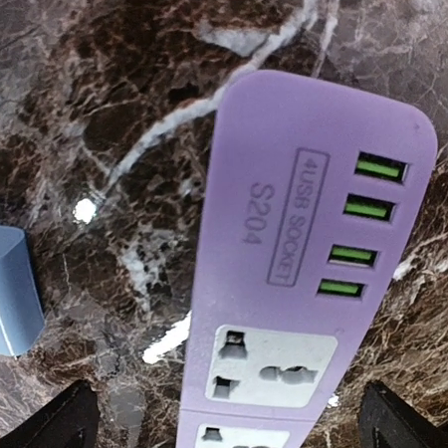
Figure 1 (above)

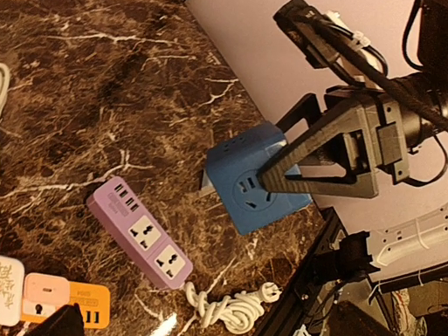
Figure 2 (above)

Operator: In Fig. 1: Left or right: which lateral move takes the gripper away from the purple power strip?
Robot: left
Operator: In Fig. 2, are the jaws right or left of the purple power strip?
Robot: right
